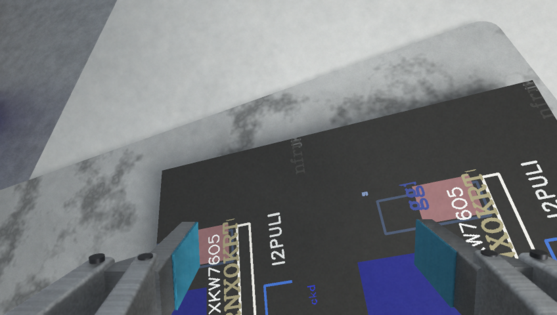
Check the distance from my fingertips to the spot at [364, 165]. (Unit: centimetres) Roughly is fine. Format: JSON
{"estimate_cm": 8}
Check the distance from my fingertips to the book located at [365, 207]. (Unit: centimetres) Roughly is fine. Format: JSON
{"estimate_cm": 6}
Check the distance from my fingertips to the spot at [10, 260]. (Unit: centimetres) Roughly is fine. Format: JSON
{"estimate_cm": 26}
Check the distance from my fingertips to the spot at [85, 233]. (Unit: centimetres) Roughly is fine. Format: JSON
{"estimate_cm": 20}
